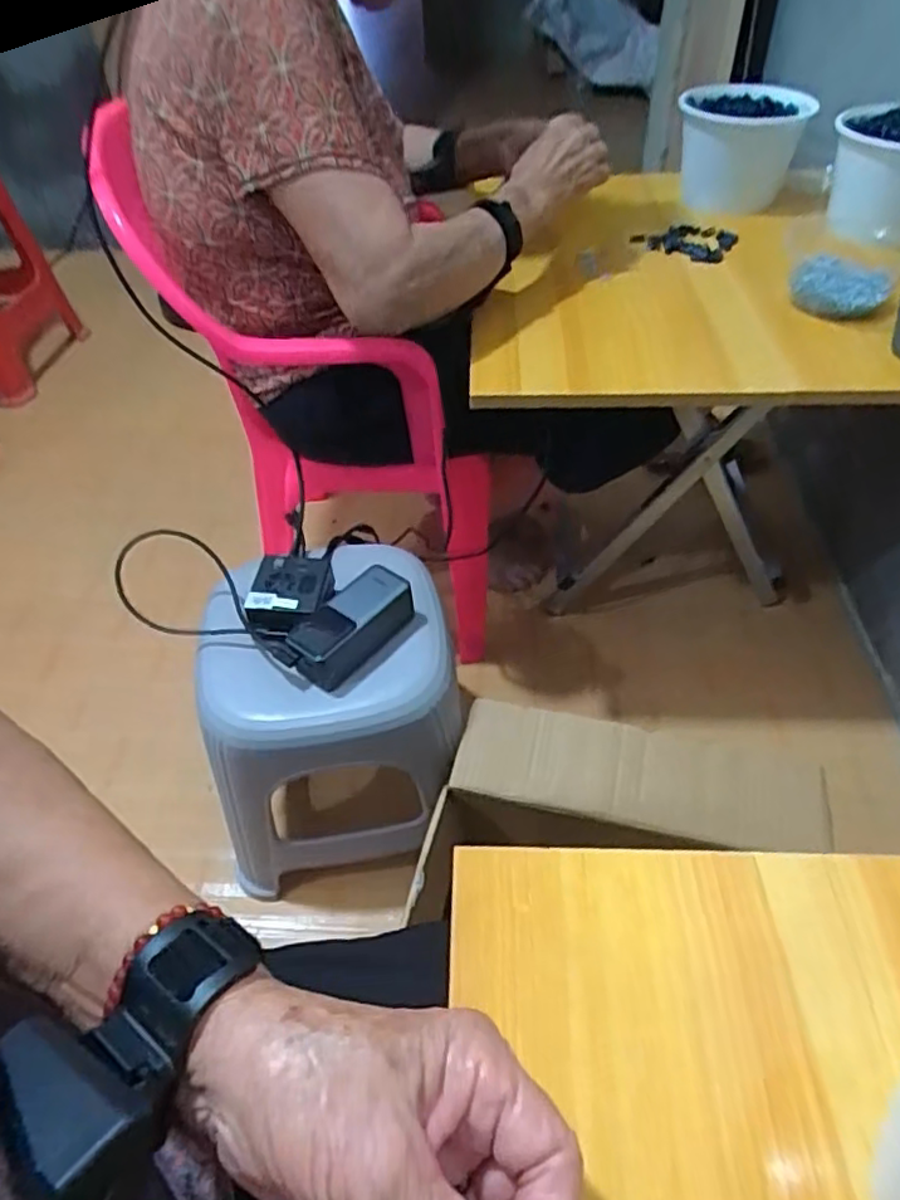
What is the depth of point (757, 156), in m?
0.848
